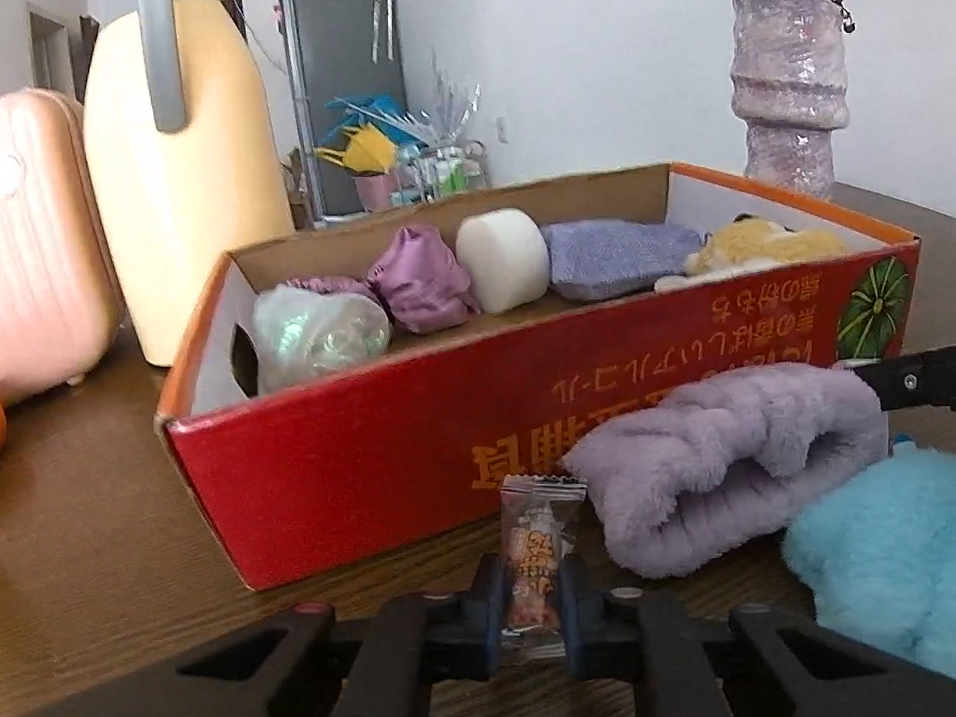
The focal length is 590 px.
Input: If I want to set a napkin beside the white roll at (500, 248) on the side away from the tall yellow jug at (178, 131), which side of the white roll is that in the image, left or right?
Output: right
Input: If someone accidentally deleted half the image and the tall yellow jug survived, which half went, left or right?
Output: right
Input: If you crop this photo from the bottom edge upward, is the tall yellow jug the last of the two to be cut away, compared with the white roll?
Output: yes
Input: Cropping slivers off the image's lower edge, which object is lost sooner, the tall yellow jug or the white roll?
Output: the white roll
